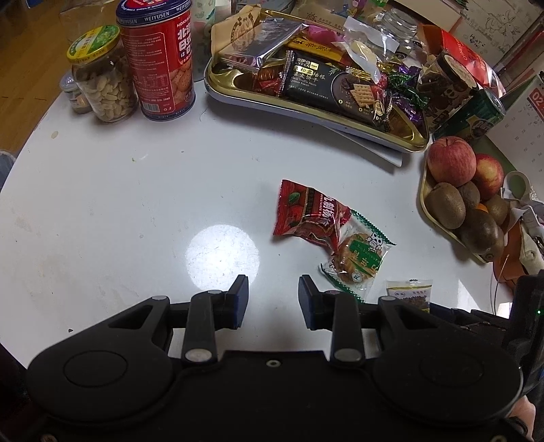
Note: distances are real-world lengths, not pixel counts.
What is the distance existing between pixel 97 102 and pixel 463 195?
1.620ft

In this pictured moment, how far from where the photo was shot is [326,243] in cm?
25.0

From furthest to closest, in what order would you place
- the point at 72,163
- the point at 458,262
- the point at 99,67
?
the point at 458,262 → the point at 72,163 → the point at 99,67

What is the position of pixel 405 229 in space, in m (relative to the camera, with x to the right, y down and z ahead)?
(0.168, 0.010, 0.295)

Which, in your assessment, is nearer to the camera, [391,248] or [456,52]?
[391,248]

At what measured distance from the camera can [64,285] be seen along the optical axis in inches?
7.82

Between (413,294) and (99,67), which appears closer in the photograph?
(99,67)

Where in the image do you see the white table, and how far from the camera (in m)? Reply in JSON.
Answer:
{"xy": [135, 190], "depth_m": 0.247}

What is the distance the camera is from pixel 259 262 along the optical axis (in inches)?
9.83

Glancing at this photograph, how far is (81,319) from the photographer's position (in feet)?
0.63

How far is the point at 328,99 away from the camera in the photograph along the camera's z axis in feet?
0.81

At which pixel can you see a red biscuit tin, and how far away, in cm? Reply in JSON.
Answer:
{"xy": [157, 57], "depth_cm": 18.7}

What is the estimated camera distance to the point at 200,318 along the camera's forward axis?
0.08 meters

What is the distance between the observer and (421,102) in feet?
0.98

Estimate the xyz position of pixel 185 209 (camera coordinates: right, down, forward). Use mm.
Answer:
(-92, -12, 252)

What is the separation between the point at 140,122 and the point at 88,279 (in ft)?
0.65

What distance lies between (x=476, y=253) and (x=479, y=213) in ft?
0.18

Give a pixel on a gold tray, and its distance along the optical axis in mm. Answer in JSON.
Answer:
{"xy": [237, 79], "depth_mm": 250}

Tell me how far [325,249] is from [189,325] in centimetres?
20.9

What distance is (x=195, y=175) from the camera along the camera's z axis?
10.43 inches

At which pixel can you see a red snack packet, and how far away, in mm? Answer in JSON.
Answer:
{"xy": [307, 212], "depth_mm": 239}

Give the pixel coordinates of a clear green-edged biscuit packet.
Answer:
(357, 260)
